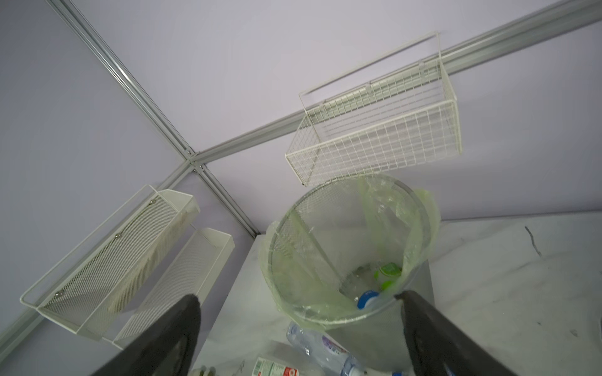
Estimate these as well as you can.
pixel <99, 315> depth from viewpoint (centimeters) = 40.6
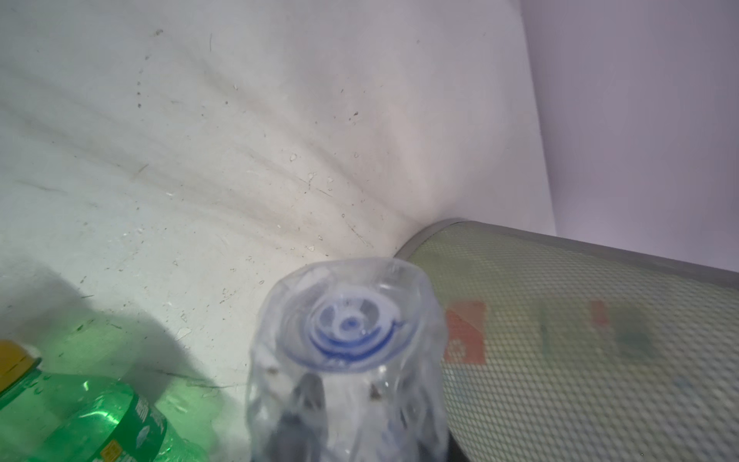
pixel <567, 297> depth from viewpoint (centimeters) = 14.3
